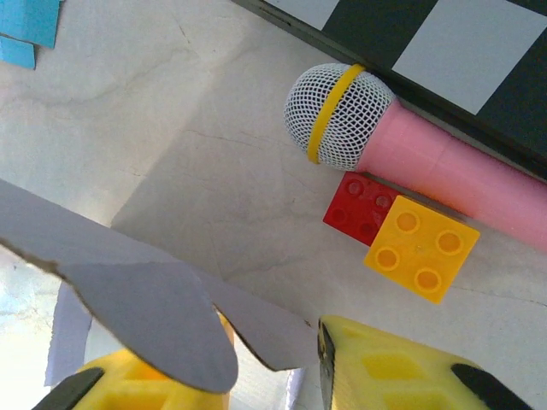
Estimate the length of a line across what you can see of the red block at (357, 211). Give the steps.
Real size ≈ 3.2 cm
Opposite edges: (346, 234), (374, 180)
Size in pixels = √((374 - 346)² + (234 - 180)²) = 61 px
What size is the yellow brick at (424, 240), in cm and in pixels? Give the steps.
Real size ≈ 3.1 cm
Opposite edges: (401, 285), (439, 214)
Size in pixels = √((439 - 401)² + (285 - 214)²) = 81 px
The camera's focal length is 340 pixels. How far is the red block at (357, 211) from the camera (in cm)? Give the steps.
Distance = focal length × real size / size in pixels = 340 × 3.2 / 61 = 17.8 cm
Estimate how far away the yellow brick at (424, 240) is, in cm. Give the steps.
Distance = focal length × real size / size in pixels = 340 × 3.1 / 81 = 13.0 cm
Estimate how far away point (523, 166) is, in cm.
14.1
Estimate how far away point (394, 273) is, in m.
0.131
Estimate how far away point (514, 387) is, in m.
0.164
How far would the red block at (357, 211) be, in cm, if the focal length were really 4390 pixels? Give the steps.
Distance = focal length × real size / size in pixels = 4390 × 3.2 / 61 = 230.3 cm
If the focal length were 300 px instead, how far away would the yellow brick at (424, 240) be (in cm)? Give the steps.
Distance = focal length × real size / size in pixels = 300 × 3.1 / 81 = 11.5 cm
